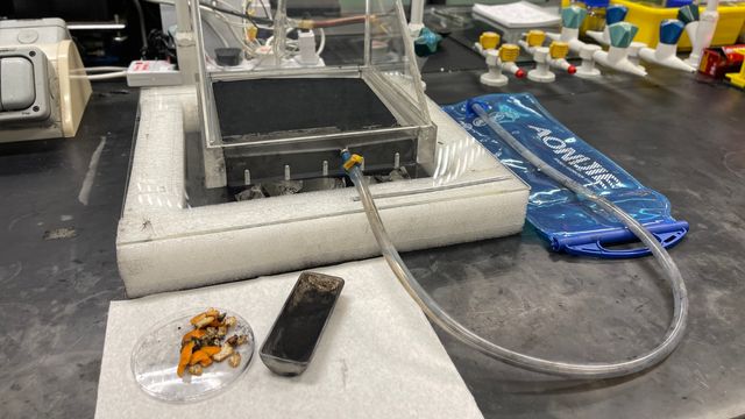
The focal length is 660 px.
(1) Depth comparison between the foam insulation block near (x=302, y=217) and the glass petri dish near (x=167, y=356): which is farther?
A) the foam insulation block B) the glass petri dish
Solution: A
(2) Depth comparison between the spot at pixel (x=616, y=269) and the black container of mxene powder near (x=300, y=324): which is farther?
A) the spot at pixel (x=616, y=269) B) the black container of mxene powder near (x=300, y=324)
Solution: A
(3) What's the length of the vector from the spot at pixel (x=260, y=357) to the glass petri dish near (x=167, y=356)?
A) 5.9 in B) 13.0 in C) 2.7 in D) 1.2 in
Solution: C
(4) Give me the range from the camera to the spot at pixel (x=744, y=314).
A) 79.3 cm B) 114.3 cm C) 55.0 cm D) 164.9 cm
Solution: C
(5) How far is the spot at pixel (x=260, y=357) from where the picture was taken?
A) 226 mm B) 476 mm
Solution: B
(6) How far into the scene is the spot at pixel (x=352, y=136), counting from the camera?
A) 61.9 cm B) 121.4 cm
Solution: A
